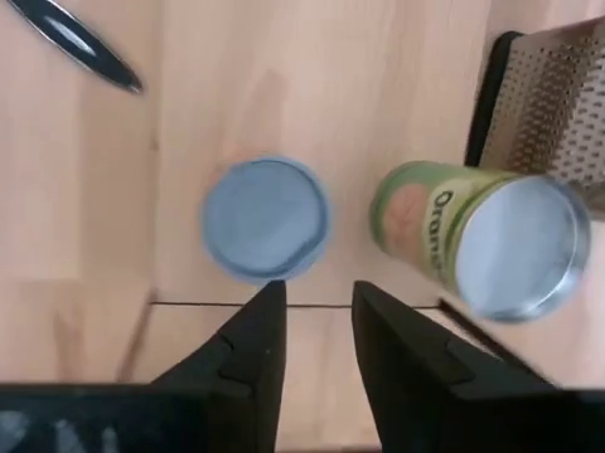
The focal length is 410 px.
If the photo were rotated 180 degrees, which side would the metal grater end up on, right or left?
a. left
b. right
-> a
After flipping this image so top swaps with bottom, is the metal grater on the right or left?
a. right
b. left
-> a
